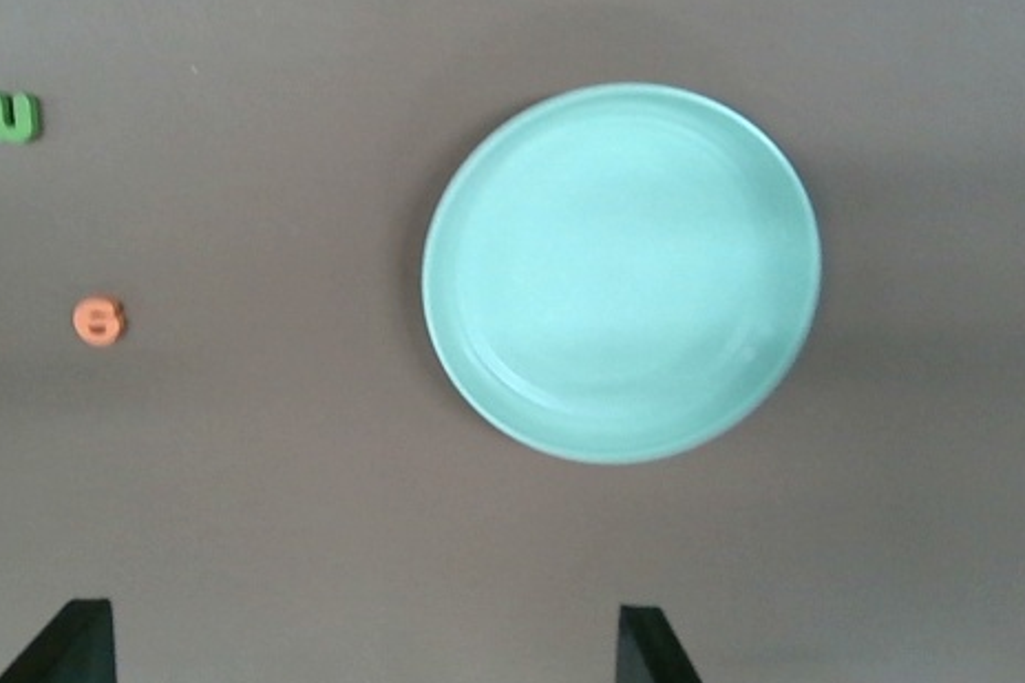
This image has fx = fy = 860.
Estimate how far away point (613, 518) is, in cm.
50.2
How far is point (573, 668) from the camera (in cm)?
53.8
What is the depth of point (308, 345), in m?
0.47
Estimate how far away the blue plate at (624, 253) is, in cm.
43.1
